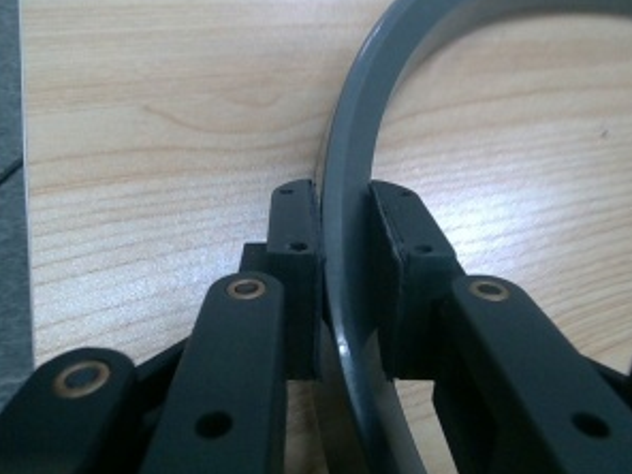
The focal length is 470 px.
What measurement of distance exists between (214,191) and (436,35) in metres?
0.084

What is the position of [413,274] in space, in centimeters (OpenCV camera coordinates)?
(1.7, 0.6, 7.9)

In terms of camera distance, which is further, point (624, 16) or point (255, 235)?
point (624, 16)

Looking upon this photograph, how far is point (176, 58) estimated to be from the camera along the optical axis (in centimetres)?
14.2

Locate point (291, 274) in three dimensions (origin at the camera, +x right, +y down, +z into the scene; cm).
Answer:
(-0.4, 0.7, 8.2)

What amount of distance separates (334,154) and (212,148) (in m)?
0.046

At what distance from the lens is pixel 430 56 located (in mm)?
157

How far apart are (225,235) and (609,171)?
128 millimetres

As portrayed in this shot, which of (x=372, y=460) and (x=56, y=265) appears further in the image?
(x=56, y=265)

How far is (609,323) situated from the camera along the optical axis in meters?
0.136

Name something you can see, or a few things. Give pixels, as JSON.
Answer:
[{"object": "grey ring band", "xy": [346, 193]}]

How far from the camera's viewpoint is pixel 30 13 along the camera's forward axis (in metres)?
0.139

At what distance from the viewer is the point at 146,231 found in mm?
123

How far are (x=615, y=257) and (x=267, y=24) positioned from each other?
5.26 inches

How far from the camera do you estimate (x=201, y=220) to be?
12.6cm

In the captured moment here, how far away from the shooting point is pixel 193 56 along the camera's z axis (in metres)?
0.143

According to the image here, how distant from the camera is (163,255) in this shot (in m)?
0.121

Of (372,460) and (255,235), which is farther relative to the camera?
(255,235)
